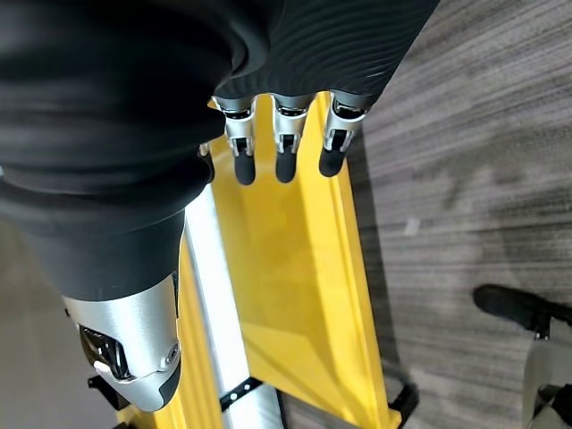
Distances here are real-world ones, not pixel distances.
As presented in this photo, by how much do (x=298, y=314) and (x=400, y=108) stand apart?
50.4 cm

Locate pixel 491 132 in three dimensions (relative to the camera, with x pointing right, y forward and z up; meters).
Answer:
(0.387, 0.502, 0.170)

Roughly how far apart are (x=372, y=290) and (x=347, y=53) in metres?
0.72

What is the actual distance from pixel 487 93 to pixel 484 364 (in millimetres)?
524

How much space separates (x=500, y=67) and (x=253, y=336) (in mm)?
818

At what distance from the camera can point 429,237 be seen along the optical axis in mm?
609

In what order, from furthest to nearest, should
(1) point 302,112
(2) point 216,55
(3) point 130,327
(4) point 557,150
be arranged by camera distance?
(4) point 557,150 → (1) point 302,112 → (3) point 130,327 → (2) point 216,55

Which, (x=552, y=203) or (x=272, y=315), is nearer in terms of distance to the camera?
(x=552, y=203)

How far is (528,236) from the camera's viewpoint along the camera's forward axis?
0.49 meters

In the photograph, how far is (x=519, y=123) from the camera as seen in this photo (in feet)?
1.55

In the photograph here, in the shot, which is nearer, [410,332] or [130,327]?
[130,327]

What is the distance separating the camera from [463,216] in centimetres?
55.8

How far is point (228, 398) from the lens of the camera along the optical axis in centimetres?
82.5

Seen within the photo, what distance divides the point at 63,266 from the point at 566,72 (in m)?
0.66

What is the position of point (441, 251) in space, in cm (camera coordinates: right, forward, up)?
(35.7, 59.8, -4.9)

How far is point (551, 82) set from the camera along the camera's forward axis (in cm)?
43.4

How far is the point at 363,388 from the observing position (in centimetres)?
56.9

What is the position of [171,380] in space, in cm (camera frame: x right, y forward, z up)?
(-3.4, 9.5, -5.1)

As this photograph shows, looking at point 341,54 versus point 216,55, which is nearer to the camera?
point 216,55

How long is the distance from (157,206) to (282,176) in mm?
150

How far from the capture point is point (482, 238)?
0.54 m

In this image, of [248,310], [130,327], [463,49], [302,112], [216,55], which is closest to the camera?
[216,55]

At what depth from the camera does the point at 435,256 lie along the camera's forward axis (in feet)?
2.00
